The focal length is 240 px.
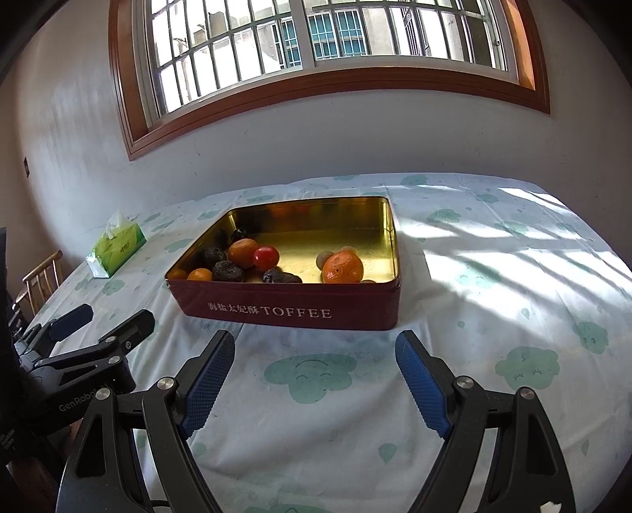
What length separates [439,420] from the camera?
0.062m

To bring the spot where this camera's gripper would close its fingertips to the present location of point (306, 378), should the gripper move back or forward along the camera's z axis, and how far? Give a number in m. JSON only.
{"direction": "forward", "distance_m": 0.041}

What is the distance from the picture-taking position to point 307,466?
0.114 meters

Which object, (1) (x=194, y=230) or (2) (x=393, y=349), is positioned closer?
(2) (x=393, y=349)

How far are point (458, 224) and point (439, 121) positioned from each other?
41.1 centimetres

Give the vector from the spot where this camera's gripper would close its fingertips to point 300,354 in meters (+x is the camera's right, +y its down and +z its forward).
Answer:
(-0.012, 0.033, 0.059)

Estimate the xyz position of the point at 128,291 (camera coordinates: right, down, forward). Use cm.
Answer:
(-30.4, 3.7, 31.2)

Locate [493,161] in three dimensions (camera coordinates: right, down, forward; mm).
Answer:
(531, -319, 525)

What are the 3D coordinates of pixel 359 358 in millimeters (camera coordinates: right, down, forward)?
(35, 69, 177)

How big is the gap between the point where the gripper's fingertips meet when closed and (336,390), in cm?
6.0

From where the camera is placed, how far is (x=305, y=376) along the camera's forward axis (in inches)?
6.72

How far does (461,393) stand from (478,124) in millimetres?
735

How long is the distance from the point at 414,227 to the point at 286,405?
0.280 metres

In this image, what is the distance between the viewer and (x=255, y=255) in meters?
0.277

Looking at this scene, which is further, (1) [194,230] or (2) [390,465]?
(1) [194,230]

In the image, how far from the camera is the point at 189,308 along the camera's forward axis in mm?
233

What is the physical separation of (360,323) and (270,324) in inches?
3.23

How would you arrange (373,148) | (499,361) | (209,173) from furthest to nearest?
(209,173), (373,148), (499,361)

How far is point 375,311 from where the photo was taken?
0.589 ft

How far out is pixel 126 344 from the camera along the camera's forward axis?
0.112m

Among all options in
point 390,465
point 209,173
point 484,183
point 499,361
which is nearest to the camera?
point 390,465

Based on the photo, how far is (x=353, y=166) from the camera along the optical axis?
641 mm

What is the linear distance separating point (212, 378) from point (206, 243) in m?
0.252

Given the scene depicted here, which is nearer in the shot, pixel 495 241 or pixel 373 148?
pixel 495 241

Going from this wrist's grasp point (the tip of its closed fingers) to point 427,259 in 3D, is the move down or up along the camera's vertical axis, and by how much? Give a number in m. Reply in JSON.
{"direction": "up", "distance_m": 0.048}

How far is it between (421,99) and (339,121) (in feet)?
0.790

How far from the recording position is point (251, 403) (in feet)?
0.512
